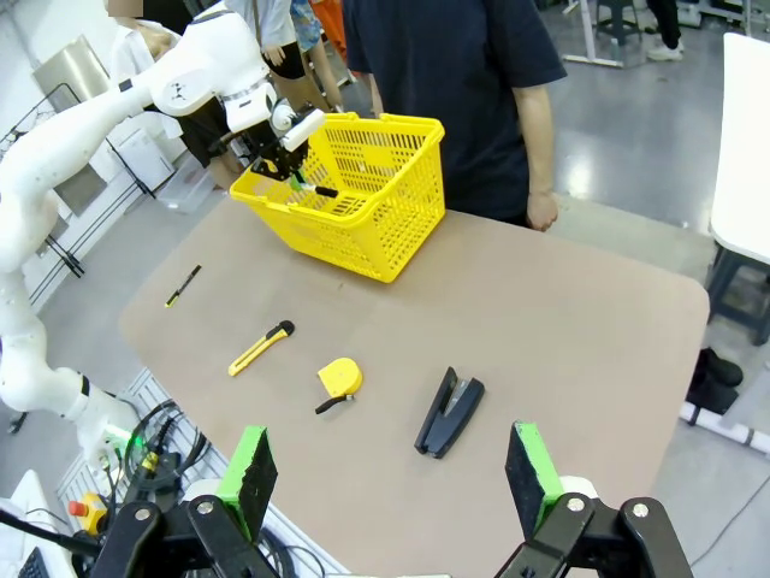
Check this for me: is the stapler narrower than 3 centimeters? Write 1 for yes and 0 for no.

0

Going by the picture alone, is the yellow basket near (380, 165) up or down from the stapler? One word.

up

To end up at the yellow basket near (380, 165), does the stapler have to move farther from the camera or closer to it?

farther

